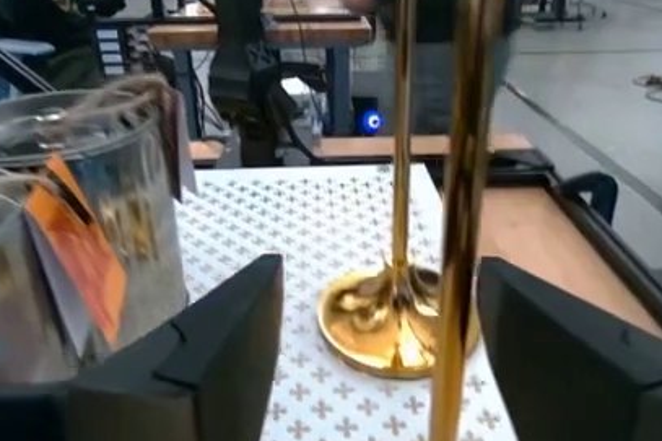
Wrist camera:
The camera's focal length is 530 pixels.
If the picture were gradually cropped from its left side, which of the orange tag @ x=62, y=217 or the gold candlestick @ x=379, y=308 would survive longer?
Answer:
the gold candlestick
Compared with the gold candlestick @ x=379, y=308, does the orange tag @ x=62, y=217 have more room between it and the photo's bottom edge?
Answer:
yes
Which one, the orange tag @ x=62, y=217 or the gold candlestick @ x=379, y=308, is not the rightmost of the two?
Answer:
the orange tag
